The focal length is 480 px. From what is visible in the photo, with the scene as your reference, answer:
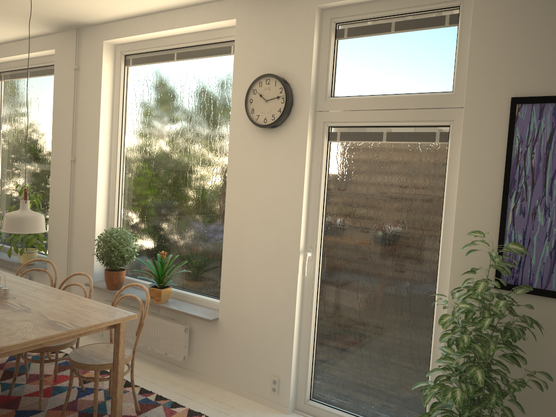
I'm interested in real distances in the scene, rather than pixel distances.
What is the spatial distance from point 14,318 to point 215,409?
145cm

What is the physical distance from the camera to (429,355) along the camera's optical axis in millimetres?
2872

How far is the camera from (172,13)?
388 cm

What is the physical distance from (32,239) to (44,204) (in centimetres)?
57

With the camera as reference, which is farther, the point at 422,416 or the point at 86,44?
the point at 86,44

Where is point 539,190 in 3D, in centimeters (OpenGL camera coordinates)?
(131, 7, -242)

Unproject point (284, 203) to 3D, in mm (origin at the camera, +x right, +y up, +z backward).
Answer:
(46, 7, -3297)

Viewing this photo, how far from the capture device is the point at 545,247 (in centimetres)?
241

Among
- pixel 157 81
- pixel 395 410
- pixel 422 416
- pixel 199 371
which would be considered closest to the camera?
pixel 422 416

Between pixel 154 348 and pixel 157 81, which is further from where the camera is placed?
pixel 157 81

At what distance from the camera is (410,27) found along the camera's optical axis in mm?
2916

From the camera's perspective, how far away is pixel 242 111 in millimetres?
3490

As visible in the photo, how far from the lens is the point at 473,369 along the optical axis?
7.10ft

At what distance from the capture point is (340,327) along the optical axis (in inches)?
126

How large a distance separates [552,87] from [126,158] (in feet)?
11.4

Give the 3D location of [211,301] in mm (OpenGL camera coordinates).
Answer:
(-535, -774, -3875)

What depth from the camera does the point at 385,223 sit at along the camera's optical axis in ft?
9.90

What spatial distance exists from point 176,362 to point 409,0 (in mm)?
3144

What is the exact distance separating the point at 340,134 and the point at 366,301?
3.59ft

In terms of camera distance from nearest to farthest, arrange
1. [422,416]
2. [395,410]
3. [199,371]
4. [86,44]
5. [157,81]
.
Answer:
[422,416]
[395,410]
[199,371]
[157,81]
[86,44]

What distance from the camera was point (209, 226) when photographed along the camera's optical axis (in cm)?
392

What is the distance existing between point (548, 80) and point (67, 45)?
4.20 metres
